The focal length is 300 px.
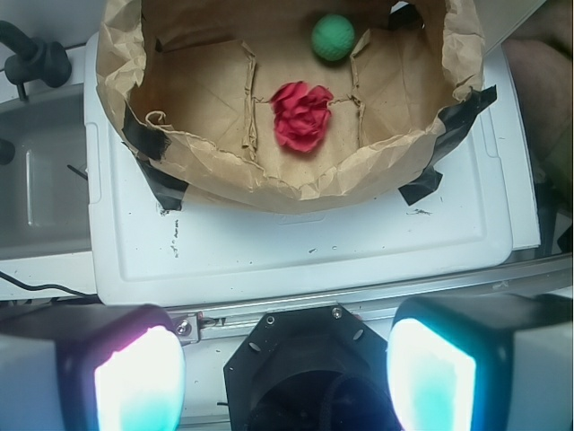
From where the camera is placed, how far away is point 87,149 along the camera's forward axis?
0.963 ft

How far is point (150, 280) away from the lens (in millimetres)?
285

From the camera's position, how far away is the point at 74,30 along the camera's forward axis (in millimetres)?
289

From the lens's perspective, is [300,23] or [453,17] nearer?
[453,17]

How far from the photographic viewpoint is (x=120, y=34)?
0.604 ft

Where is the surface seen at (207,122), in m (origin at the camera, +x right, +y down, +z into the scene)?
(-0.064, -0.095, 0.288)

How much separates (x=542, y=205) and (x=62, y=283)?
1.668ft

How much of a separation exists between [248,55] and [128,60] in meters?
0.14

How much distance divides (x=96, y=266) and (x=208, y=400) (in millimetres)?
171

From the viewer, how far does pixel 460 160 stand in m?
0.29

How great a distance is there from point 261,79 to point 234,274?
0.19 metres

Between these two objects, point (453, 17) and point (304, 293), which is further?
point (304, 293)

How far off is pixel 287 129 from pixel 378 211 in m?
0.12

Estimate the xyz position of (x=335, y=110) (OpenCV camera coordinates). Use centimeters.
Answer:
(6.2, -10.8, 29.0)

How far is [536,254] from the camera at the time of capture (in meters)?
0.28

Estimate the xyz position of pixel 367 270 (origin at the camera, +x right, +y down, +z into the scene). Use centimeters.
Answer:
(9.0, 4.9, 28.2)

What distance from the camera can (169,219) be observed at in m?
0.29

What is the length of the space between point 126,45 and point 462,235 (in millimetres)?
325

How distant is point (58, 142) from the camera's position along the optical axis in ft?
1.00

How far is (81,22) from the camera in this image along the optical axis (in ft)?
0.93
